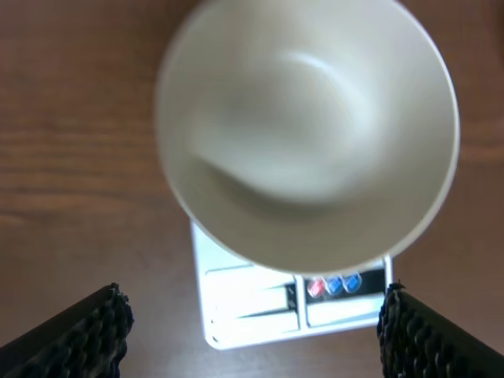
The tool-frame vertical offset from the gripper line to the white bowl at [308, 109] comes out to 15 mm up.
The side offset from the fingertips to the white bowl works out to 37 mm right.
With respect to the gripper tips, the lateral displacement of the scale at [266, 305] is 7 mm right.
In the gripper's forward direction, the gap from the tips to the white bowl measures 177 mm.
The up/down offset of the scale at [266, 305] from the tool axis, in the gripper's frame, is 120 mm down.
